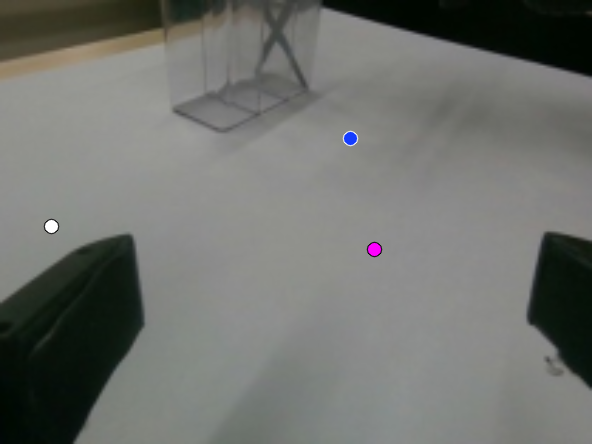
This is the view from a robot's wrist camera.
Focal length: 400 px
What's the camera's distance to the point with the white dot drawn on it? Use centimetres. Along the camera's viewing axis, the point with the white dot drawn on it is 20.8 cm out.
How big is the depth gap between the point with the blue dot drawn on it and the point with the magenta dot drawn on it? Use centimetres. The point with the blue dot drawn on it is farther from the camera than the point with the magenta dot drawn on it by 9.8 cm.
